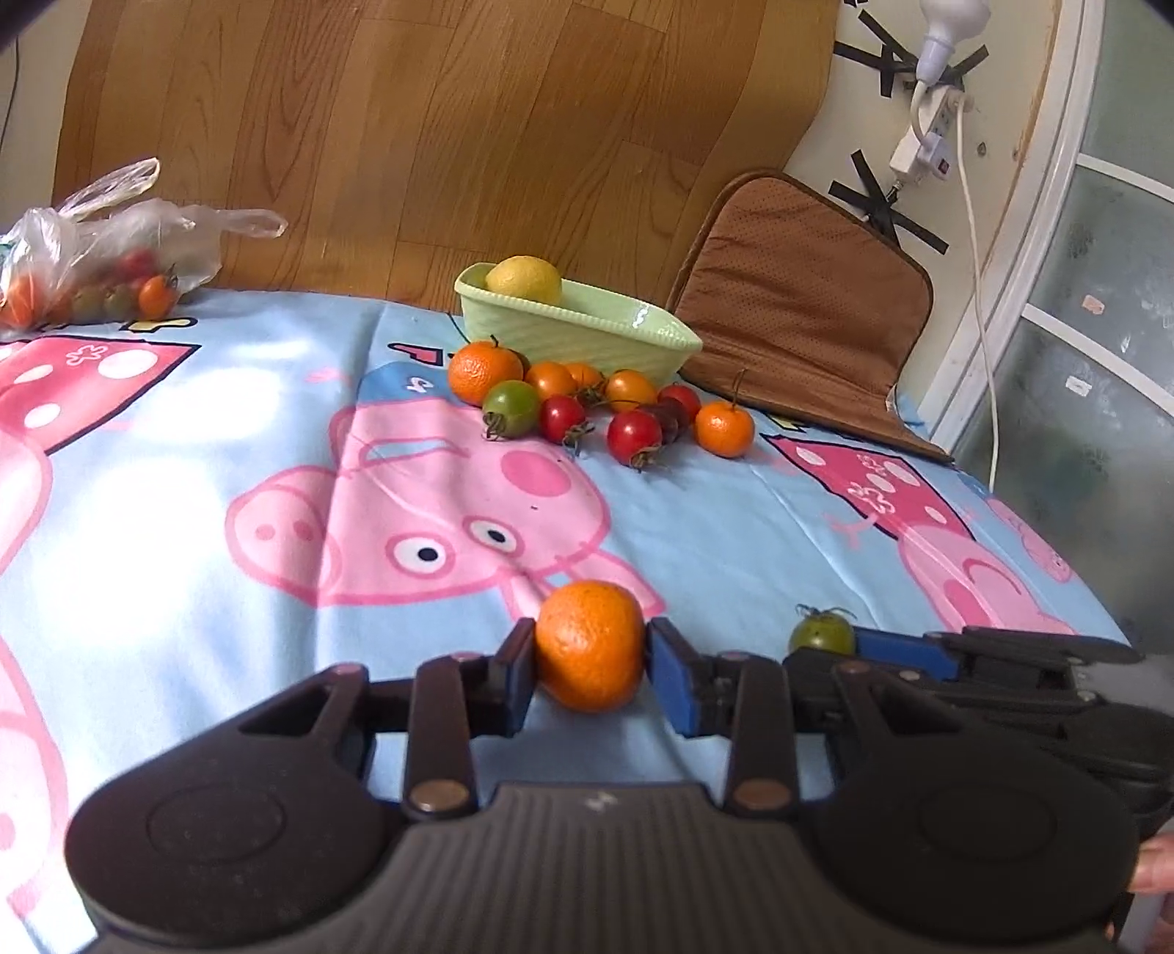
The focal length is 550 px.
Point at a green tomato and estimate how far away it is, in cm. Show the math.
Position in the image: (511, 405)
Endpoints: (510, 381), (512, 438)
Apparent span = sqrt((512 - 510)^2 + (438 - 381)^2) = 57 px
Physical span ≈ 2.9 cm
Depth = focal length * physical span / apparent span = 550 * 2.9 / 57 = 28.0 cm
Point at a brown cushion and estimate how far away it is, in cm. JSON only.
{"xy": [792, 293], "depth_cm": 55.8}
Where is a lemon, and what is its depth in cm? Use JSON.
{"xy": [523, 276], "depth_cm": 40.1}
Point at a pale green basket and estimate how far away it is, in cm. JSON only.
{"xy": [605, 329], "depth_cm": 32.6}
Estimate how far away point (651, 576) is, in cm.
21.6
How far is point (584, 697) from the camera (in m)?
0.135
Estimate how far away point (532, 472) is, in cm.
25.1
